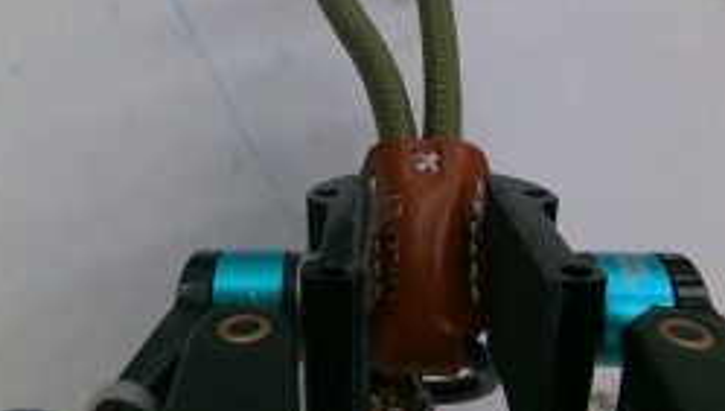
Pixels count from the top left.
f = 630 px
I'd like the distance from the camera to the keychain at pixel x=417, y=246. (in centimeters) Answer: 9.8 centimeters.
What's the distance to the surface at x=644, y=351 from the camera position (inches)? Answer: 2.7 inches.
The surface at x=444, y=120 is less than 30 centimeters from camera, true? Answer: Yes.
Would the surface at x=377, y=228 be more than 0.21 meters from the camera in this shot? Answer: No.
